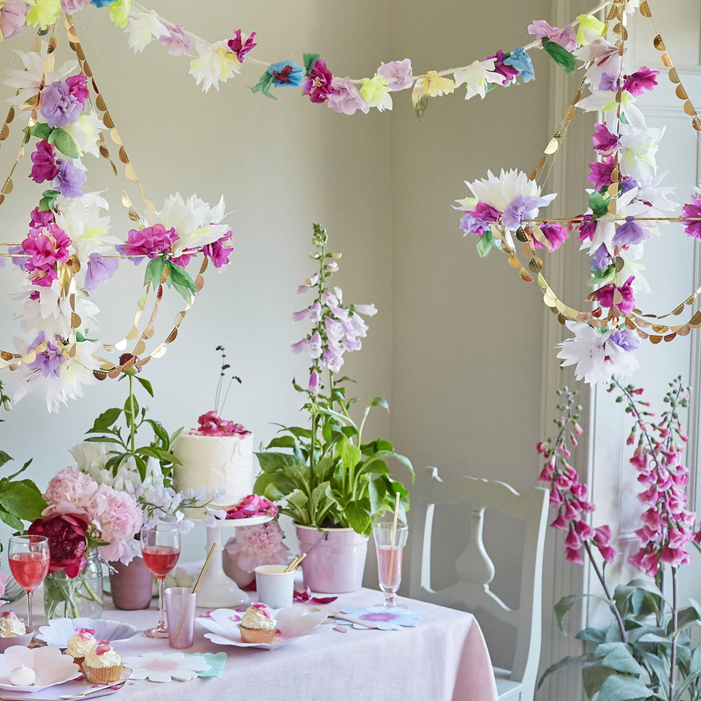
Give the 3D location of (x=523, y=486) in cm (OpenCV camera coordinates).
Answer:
(51, 40, 275)

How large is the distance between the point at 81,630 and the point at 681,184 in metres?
1.93

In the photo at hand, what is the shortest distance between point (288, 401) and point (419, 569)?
25.4 inches

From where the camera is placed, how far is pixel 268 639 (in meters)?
1.71

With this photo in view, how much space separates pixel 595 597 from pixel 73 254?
5.85 ft

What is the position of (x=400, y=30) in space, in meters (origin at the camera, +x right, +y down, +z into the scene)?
(0.16, -1.05, 3.07)

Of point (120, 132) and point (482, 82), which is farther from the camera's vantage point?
point (120, 132)

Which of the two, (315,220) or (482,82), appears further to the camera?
(315,220)

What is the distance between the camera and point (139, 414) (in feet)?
8.17

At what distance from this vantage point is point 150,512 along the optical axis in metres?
1.94

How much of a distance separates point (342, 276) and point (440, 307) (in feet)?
1.09

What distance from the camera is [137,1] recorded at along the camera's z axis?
2.48 metres

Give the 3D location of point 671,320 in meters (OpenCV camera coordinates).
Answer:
(0.89, -0.08, 2.61)

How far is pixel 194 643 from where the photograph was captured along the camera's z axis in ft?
5.77

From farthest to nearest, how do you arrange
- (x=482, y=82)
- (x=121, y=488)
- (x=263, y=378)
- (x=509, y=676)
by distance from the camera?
(x=263, y=378) → (x=509, y=676) → (x=121, y=488) → (x=482, y=82)

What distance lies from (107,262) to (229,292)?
4.39 ft

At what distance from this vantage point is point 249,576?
6.97ft

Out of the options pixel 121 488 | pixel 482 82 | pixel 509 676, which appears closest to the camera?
pixel 482 82

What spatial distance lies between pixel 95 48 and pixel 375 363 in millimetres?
1316

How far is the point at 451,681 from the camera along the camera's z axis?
193 centimetres

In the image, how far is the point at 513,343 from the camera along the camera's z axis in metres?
2.78

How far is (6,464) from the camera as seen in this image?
7.62 ft

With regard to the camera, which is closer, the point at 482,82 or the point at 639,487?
the point at 482,82
